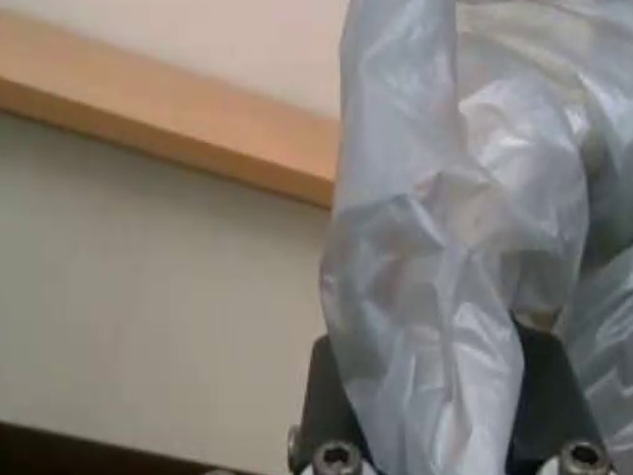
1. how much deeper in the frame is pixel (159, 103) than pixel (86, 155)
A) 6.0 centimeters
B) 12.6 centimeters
A
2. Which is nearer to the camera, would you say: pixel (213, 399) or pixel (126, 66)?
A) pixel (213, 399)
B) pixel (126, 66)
A
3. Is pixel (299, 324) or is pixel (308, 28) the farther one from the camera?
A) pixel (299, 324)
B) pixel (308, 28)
B
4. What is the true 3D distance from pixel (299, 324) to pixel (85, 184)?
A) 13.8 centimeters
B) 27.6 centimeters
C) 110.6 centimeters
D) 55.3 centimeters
A
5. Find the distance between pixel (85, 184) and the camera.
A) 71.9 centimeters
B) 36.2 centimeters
B
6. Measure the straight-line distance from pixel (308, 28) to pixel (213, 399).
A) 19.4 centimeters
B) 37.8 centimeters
B
